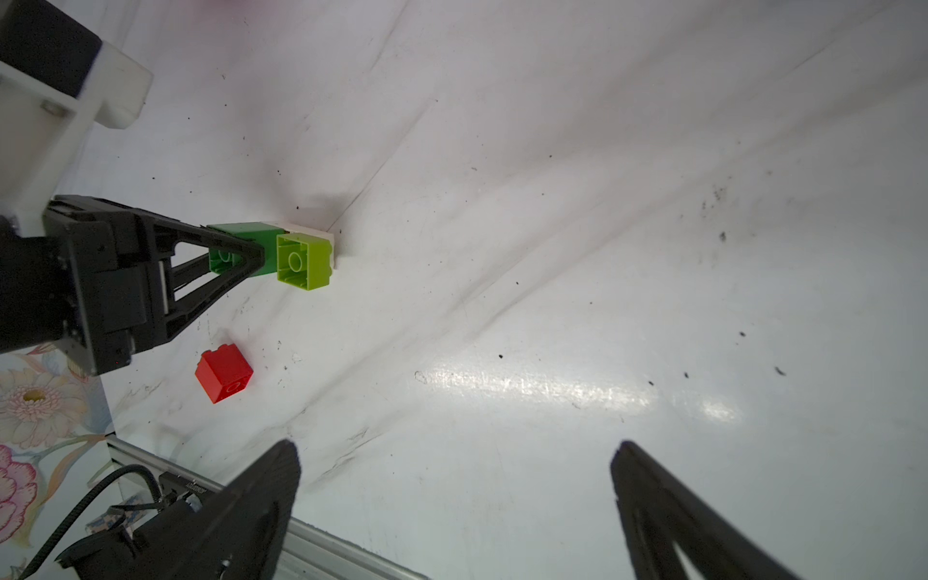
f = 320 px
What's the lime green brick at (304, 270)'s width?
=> The span of the lime green brick at (304, 270) from edge to edge is 3.8 centimetres.
